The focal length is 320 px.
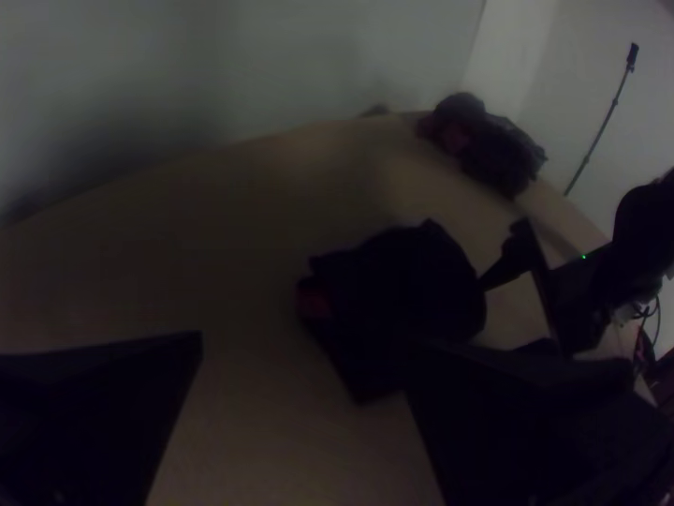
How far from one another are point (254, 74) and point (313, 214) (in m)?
0.348

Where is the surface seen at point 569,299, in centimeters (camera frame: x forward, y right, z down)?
(21.9, 19.9, 3.7)

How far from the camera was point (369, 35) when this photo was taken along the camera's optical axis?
0.659 meters

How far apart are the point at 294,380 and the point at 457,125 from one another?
1.999ft

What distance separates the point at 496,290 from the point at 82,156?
2.258 ft

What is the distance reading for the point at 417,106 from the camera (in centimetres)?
98.6

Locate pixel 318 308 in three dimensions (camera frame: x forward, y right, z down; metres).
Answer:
(0.296, -0.016, 0.052)

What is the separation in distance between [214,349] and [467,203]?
46.6 centimetres

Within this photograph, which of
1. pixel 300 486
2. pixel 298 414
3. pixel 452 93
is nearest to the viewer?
pixel 300 486

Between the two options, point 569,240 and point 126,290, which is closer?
point 126,290

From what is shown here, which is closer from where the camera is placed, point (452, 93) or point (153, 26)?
point (153, 26)

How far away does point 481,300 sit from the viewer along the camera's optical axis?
35.2 centimetres

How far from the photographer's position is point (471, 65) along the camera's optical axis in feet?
3.365

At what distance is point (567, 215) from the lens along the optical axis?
0.630 metres

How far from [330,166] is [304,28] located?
0.323 metres

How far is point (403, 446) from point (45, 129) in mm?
648

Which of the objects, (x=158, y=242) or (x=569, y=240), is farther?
(x=569, y=240)

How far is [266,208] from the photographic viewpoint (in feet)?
1.372

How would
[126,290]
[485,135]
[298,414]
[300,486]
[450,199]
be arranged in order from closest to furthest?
1. [300,486]
2. [298,414]
3. [126,290]
4. [450,199]
5. [485,135]

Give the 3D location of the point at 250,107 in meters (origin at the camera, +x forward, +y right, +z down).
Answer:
(0.602, -0.171, -0.302)

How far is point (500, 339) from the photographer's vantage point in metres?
0.349

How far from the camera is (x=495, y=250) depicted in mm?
463

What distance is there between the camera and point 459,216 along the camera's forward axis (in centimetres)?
50.0
